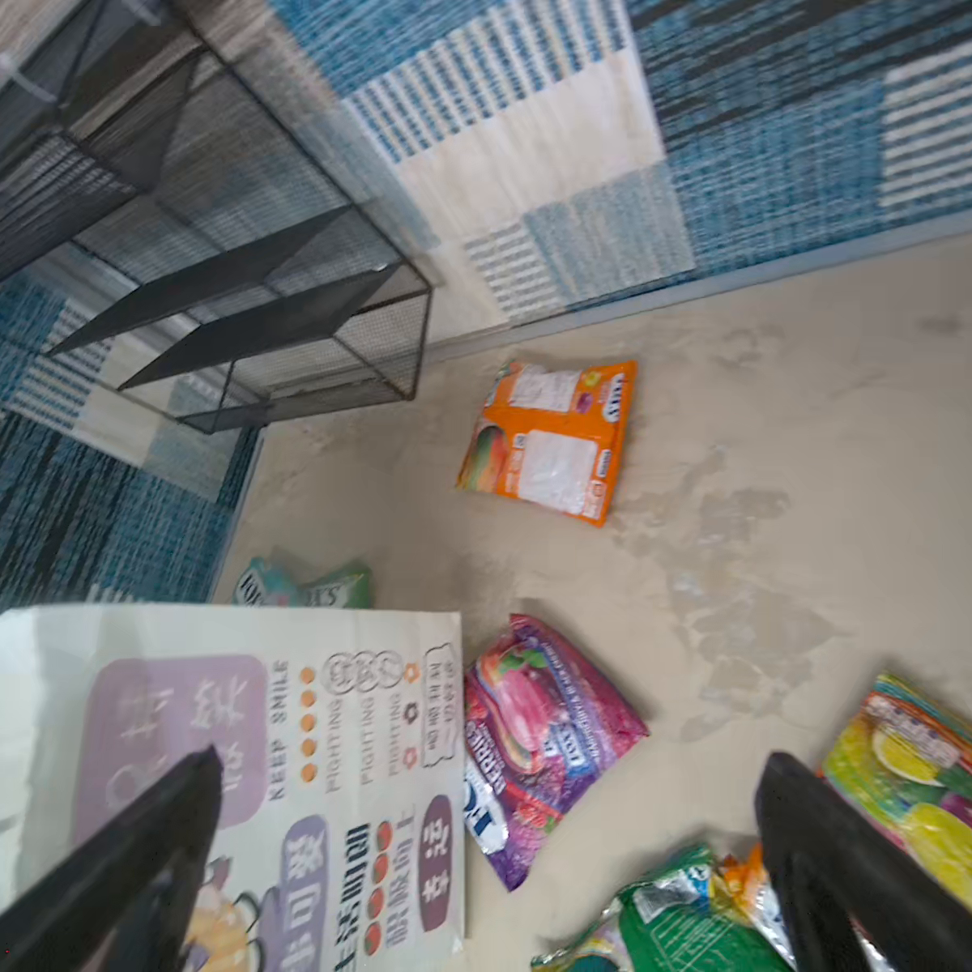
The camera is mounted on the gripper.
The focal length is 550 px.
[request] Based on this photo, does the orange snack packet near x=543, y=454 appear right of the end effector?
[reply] yes
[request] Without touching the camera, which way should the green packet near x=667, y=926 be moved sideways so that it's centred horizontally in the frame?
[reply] left
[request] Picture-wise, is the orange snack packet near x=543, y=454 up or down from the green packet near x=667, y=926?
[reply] up
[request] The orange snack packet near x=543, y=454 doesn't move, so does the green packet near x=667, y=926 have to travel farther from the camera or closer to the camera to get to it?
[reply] farther
